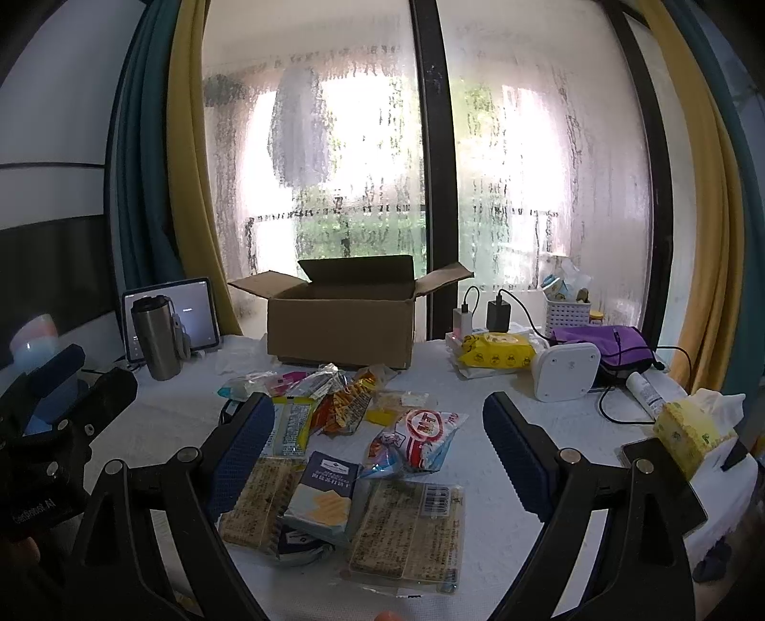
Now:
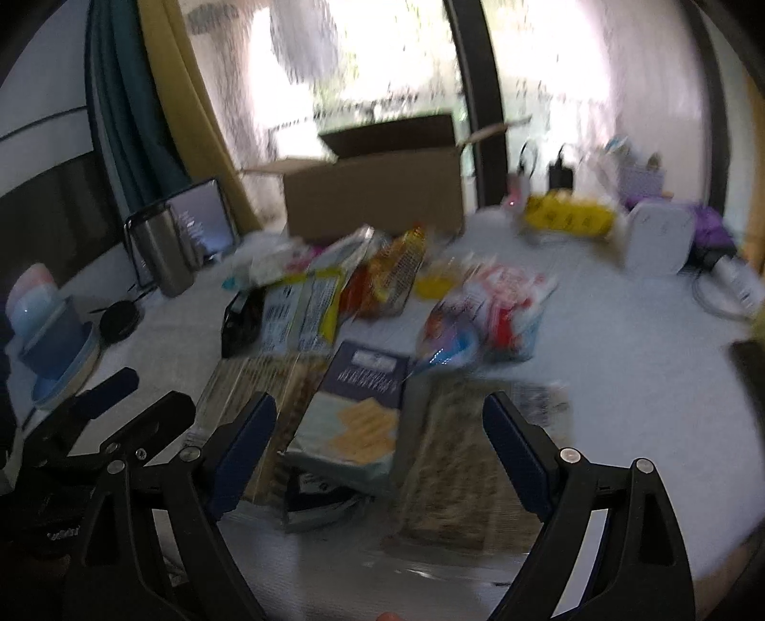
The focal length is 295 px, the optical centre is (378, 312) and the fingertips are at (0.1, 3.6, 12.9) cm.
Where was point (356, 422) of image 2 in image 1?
[324, 503]
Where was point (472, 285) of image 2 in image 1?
[400, 426]
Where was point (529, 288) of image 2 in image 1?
[441, 426]
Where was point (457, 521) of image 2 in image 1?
[386, 561]
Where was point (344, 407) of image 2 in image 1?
[317, 494]
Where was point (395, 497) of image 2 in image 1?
[348, 546]
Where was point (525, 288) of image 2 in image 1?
[437, 427]
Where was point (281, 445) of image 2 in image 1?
[278, 514]
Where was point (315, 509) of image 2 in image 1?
[297, 553]
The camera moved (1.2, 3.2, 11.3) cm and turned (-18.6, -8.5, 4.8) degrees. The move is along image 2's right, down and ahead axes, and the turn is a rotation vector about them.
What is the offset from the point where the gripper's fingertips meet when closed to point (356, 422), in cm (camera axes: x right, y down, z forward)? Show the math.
Match in image 1: (324, 503)
Lens distortion: too large to triangulate
Estimated depth ≈ 15.5 cm
Right of the camera ≈ -1.2 cm
Down from the camera ≈ 6.1 cm
Offset = (right, down, depth) - fingertips = (-1.2, 6.1, 15.5) - (0.1, 3.6, 12.9) = (-1.3, 2.5, 2.6) cm
If I closed now, would that point be between the fingertips? no
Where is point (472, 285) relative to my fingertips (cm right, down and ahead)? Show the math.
Match in image 1: (400, 426)
Lens distortion: too large to triangulate
Estimated depth ≈ 17.3 cm
Right of the camera ≈ 5.7 cm
Down from the camera ≈ -1.6 cm
Offset = (right, down, depth) - fingertips = (5.7, -1.6, 17.3) - (0.1, 3.6, 12.9) = (5.6, -5.2, 4.4) cm
If I closed now, would that point be between the fingertips? no
